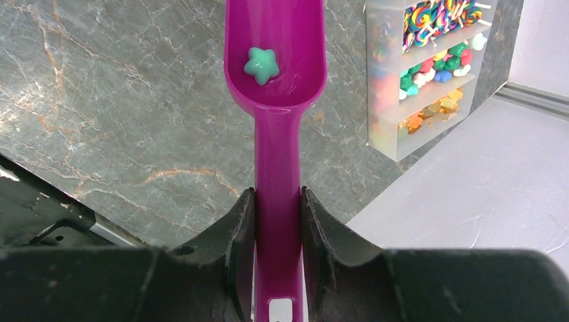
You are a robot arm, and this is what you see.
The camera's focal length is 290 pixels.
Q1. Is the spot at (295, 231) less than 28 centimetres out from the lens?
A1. Yes

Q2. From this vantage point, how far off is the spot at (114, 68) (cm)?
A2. 24.0 centimetres.

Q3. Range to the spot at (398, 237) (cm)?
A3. Depth: 55.0 centimetres.

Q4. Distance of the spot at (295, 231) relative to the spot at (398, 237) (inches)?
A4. They're about 19.0 inches apart.

